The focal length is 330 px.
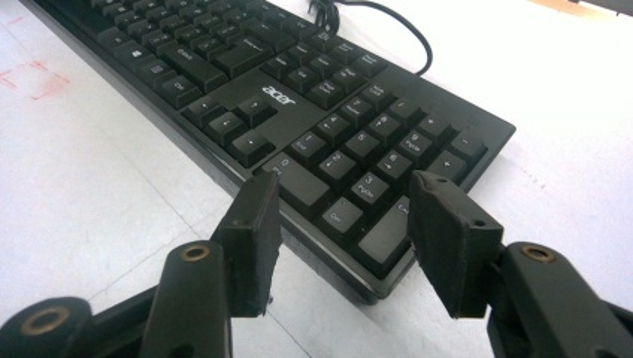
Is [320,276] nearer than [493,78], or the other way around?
[320,276]

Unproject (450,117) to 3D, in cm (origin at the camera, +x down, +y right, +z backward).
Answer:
(-3.5, 7.5, -17.9)

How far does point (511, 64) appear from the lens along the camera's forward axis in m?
0.256

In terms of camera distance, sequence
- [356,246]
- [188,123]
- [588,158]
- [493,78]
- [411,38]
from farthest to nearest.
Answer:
[411,38] → [493,78] → [588,158] → [188,123] → [356,246]

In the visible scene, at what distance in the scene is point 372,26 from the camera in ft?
0.921

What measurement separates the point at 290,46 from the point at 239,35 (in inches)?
1.41

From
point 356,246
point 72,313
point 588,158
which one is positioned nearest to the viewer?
point 72,313

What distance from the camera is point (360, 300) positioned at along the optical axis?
0.134m

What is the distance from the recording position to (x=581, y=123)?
215 mm

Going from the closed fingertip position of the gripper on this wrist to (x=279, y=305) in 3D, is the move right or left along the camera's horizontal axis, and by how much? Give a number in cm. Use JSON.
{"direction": "left", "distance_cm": 2.3}

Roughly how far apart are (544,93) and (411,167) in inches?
6.13

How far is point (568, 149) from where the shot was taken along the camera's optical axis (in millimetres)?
199

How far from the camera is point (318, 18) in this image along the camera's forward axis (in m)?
0.276

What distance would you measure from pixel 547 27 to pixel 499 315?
34.0 centimetres

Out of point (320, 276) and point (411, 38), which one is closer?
point (320, 276)

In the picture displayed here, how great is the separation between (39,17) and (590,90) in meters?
0.438

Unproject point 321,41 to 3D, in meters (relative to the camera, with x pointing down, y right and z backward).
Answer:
(-0.092, 0.004, -0.215)

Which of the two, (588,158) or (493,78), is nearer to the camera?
(588,158)

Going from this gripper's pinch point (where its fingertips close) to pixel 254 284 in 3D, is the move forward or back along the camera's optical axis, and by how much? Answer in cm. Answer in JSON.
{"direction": "back", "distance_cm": 3.8}

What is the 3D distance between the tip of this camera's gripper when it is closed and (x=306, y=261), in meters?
0.043

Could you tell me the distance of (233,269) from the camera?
0.242ft

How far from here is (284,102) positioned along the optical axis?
184mm

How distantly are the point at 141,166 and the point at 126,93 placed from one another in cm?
6.6

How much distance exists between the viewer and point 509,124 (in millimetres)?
179

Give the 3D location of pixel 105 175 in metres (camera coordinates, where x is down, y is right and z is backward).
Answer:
(-0.002, -0.109, -0.168)

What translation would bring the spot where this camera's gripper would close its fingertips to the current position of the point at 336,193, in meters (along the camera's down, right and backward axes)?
(-0.002, 0.001, -0.035)

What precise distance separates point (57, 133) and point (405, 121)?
0.197 metres
